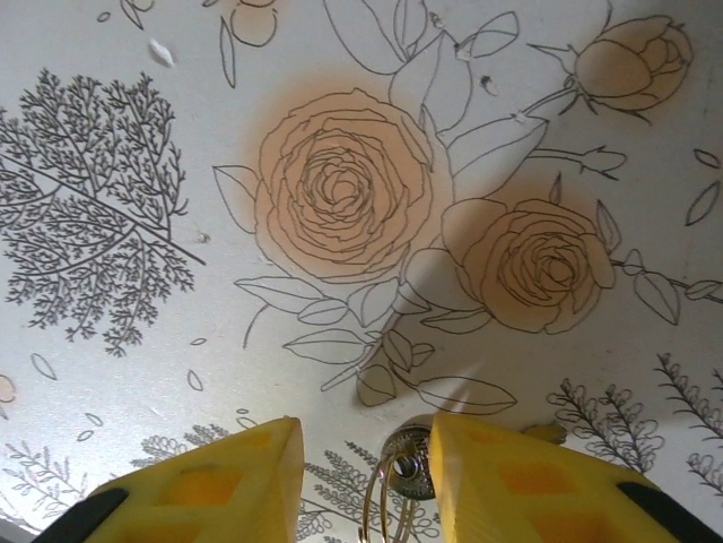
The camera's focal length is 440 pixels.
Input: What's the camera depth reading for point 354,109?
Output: about 87 mm
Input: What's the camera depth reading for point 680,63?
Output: about 77 mm
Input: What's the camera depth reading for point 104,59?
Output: about 93 mm
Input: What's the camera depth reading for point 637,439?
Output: about 89 mm
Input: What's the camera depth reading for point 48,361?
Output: about 107 mm
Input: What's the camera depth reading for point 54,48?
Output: about 94 mm
